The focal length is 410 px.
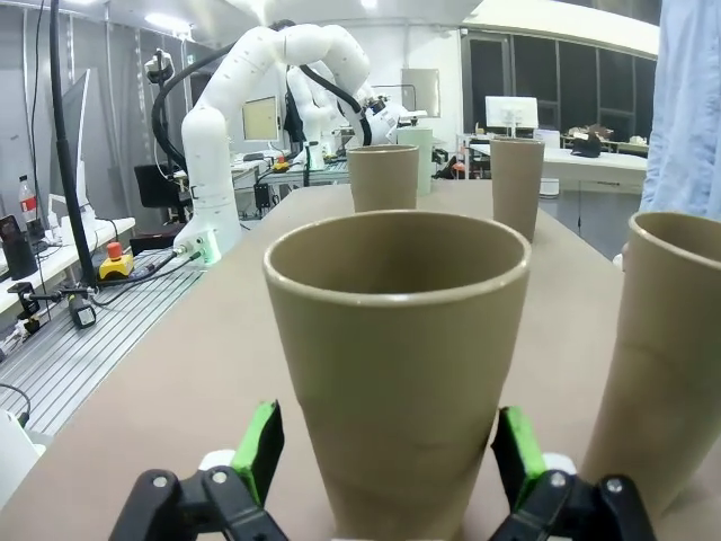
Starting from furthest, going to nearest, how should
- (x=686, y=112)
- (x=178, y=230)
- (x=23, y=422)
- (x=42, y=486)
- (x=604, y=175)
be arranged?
(x=178, y=230), (x=604, y=175), (x=686, y=112), (x=23, y=422), (x=42, y=486)

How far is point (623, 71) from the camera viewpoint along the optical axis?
4.731 m

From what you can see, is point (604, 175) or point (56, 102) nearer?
point (56, 102)

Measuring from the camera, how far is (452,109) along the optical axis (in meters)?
5.612

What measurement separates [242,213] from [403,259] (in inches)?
106.20

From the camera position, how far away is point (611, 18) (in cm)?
432.3

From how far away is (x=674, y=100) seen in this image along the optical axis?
0.508 m

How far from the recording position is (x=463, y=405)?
11.4 cm

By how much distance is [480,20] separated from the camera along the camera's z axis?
15.792 feet

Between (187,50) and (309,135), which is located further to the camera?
(187,50)

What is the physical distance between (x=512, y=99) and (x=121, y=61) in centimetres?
487.7

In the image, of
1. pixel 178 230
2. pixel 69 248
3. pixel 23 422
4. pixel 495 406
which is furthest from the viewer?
pixel 178 230

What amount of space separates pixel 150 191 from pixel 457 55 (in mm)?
4711

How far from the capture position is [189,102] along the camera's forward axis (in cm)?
483.3

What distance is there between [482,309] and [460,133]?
631.1 cm

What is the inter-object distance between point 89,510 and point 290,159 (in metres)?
2.946

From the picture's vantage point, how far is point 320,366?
111mm

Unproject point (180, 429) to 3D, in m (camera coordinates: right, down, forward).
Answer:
(-0.139, 0.112, 0.277)

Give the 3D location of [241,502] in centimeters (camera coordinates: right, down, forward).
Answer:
(-2.8, 5.1, 8.2)

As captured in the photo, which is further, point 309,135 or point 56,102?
point 309,135

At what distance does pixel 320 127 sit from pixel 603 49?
17.195ft

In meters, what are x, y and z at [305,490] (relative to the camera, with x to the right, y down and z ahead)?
(-0.034, 0.128, 0.227)

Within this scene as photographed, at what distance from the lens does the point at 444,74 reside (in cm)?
538.2
